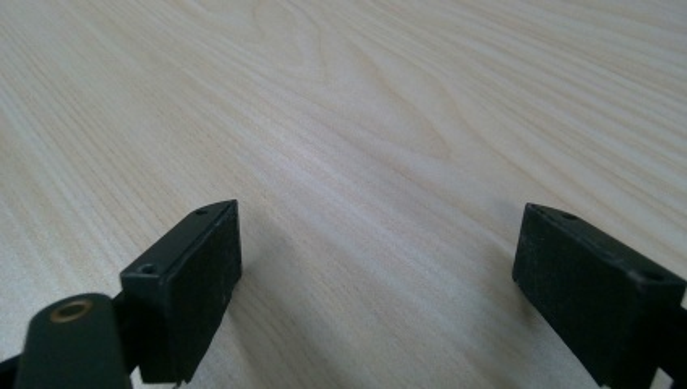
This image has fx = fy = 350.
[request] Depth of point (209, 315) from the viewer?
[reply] Point (209, 315) is at a depth of 0.072 m.
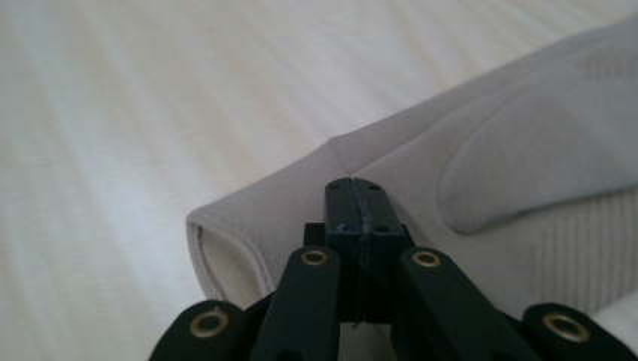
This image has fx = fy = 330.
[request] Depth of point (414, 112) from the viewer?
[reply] Point (414, 112) is at a depth of 0.152 m.
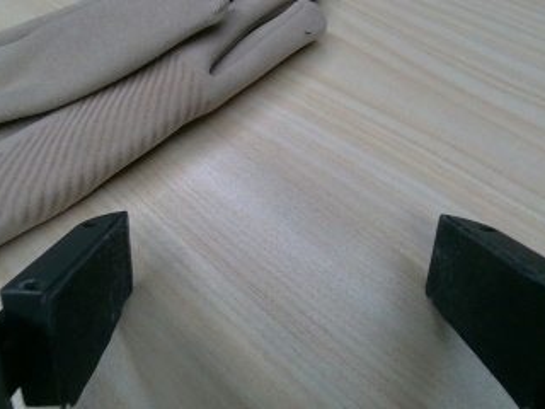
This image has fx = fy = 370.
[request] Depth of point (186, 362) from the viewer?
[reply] Point (186, 362) is at a depth of 0.093 m.
